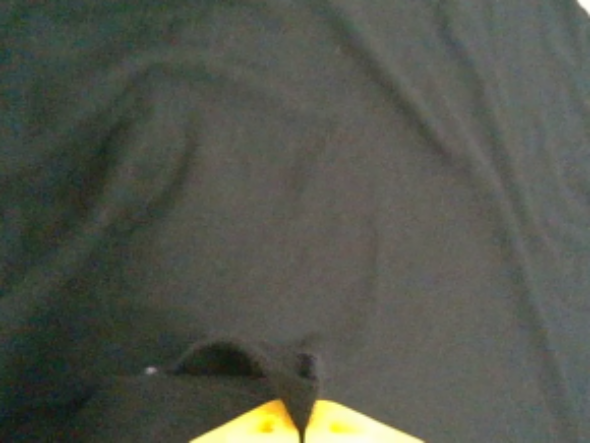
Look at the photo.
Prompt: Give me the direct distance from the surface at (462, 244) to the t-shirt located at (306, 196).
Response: About 15.3 centimetres.

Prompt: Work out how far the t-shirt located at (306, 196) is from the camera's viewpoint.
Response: About 28.8 centimetres.

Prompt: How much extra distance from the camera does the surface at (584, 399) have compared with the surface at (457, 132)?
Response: About 11.6 centimetres.

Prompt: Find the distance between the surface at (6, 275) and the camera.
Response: About 19.5 centimetres.

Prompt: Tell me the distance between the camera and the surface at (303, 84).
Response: About 29.0 centimetres.

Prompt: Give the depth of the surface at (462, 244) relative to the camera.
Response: About 37.4 centimetres.

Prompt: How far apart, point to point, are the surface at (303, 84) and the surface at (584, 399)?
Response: About 44.7 centimetres.

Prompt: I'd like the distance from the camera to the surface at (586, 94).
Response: About 50.5 centimetres.

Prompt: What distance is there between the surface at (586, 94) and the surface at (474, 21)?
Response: About 19.8 centimetres.

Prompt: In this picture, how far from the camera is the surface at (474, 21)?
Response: About 39.2 centimetres.

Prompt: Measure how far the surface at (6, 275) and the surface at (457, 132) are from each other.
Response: About 31.4 centimetres.

